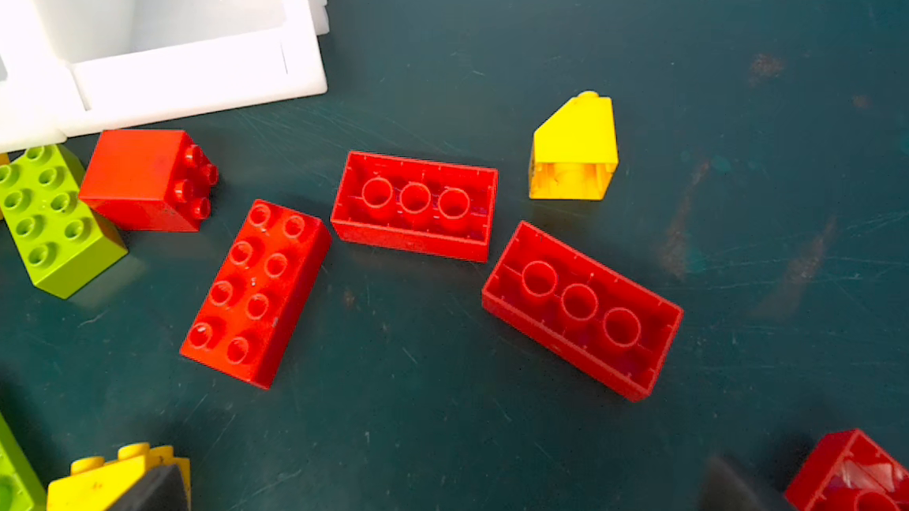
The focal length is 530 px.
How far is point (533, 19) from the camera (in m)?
0.282
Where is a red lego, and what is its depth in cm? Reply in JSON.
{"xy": [596, 318], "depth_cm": 19.6}
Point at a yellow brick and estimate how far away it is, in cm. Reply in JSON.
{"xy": [81, 495], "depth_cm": 17.2}
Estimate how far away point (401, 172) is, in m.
0.226
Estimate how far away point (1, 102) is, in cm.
23.5
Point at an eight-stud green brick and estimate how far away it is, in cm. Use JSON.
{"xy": [70, 246], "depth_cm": 22.6}
